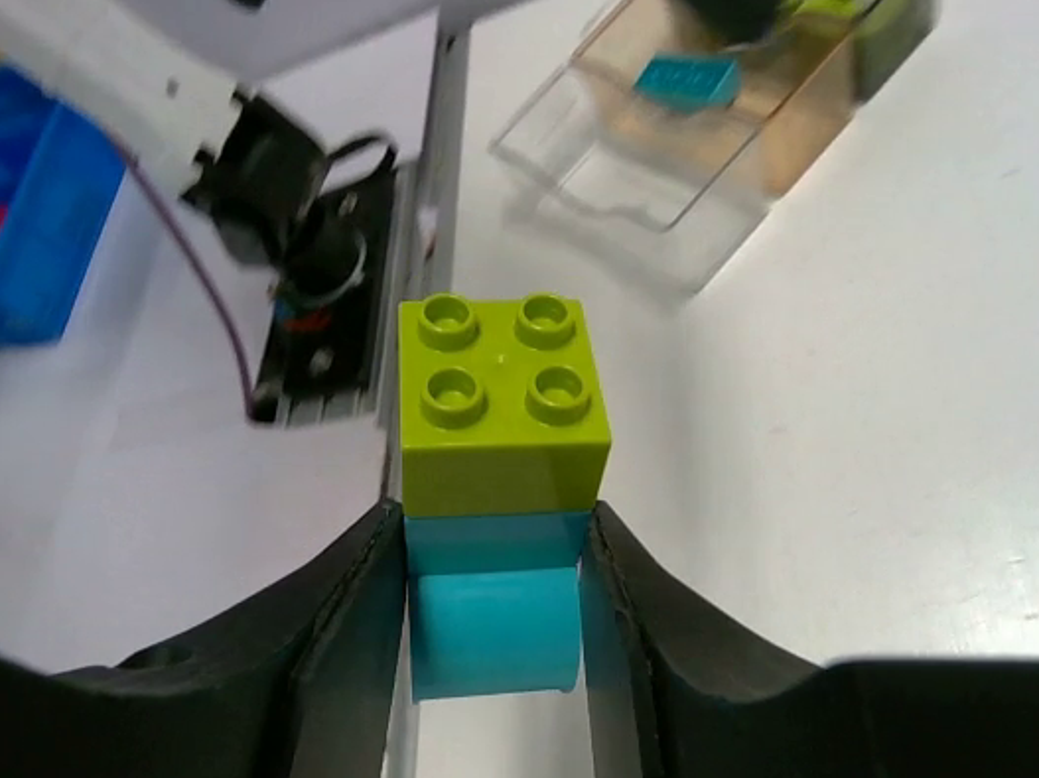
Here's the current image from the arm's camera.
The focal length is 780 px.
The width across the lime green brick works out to 3.1 cm.
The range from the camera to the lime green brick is 11.6 cm.
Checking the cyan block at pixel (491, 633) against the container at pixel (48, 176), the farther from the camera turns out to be the container.
